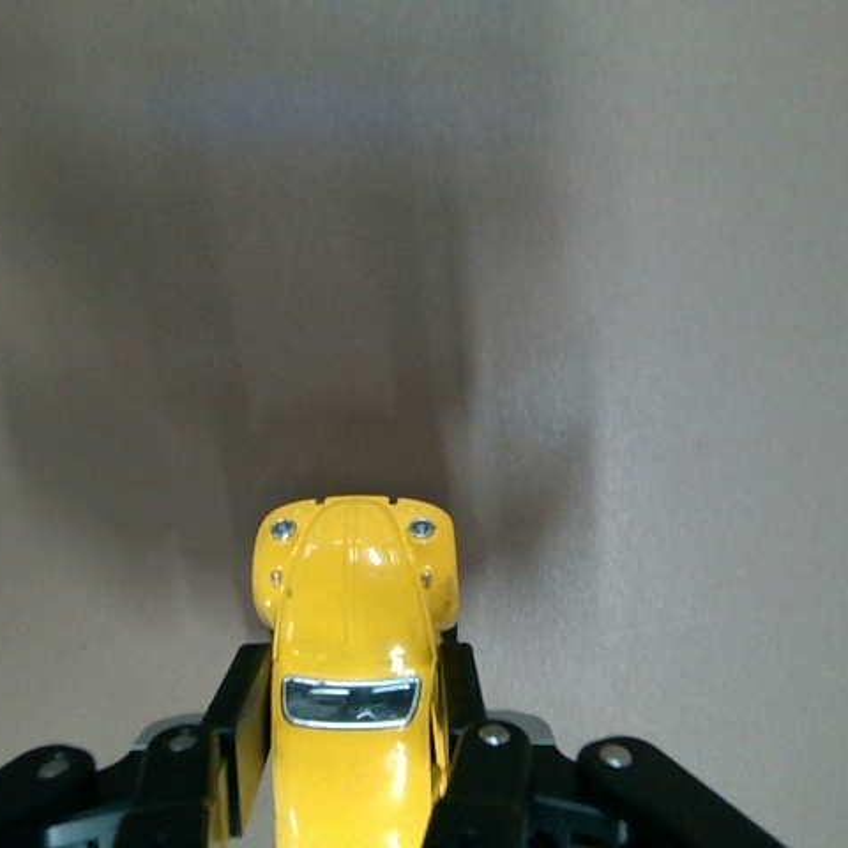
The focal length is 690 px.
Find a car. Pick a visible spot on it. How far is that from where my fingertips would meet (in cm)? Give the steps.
Where the fingertips would meet: at (356, 675), depth ≈ 16.4 cm
Car: at (355, 587), depth ≈ 14.5 cm
Forward = object depth - fingertip depth = 14.5 - 16.4 = -1.9 cm
Right of the fingertips ≈ 0.1 cm
Down from the fingertips ≈ -2.6 cm
Straight-line distance = √(forward² + right² + down²) = √((-1.9)² + 0.1² + (-2.6)²) = 3.2 cm
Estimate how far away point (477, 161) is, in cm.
14.7
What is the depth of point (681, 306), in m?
0.150
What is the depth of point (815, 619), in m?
0.161
